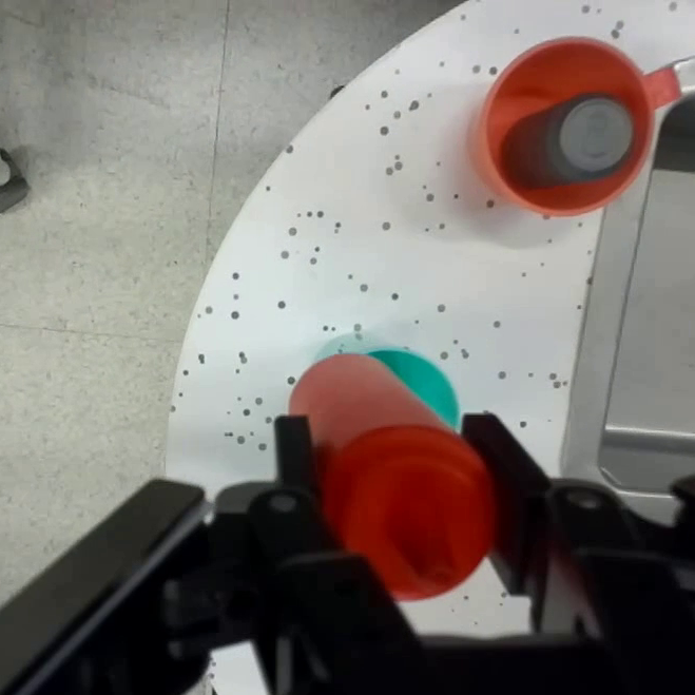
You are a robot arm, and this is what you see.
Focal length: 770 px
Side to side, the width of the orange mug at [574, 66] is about 5.6 centimeters.
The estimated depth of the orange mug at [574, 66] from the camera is 25.8 centimeters.
